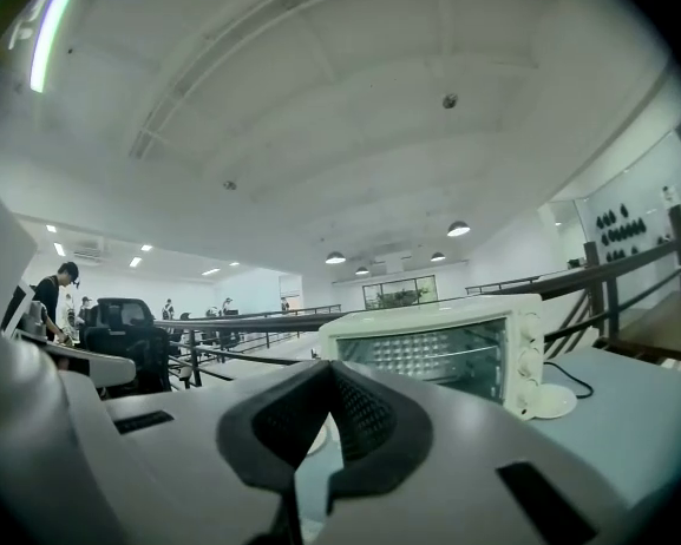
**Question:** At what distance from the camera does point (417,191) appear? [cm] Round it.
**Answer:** 368 cm

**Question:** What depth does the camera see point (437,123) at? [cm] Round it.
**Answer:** 214 cm

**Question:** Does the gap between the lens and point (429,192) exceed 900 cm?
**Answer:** No

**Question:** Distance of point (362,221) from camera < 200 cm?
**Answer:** No

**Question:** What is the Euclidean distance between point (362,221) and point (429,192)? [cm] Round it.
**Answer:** 178 cm

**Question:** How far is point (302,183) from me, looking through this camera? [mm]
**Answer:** 3252 mm

